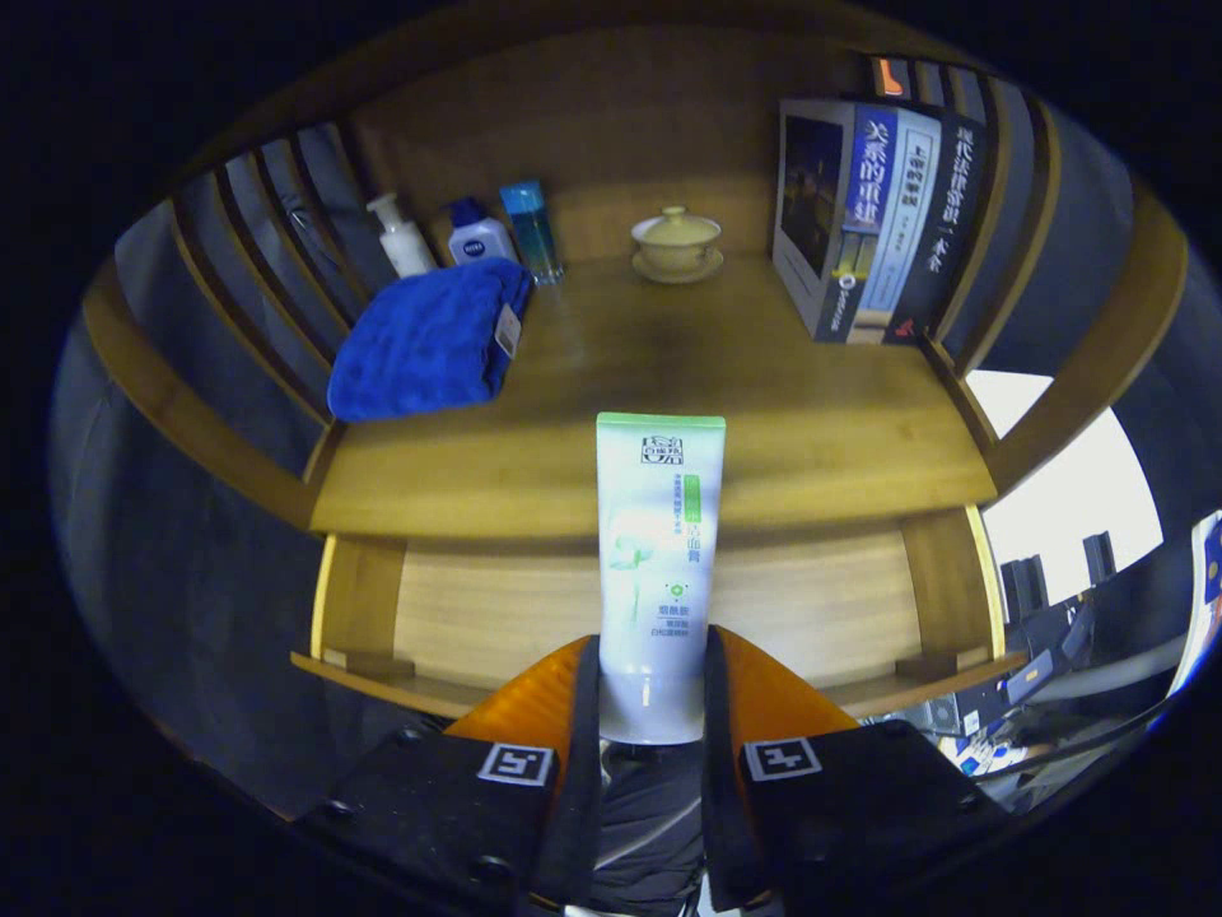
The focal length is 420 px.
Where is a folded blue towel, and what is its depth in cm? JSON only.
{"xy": [425, 341], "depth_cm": 30.9}
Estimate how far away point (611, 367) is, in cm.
34.9
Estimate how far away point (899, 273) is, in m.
0.255
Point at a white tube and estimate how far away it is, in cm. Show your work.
Location: (657, 548)
Edge pixels: (600, 579), (710, 579)
Size in the image = 710 - 600 = 110 px
True size ~ 3.3 cm
Depth = focal length * true size / size in the image = 420 * 3.3 / 110 = 12.6 cm
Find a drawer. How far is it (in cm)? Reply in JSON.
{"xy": [489, 611], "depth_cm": 36.5}
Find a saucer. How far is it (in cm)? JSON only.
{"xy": [677, 278], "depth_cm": 38.7}
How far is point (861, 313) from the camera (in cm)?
30.4
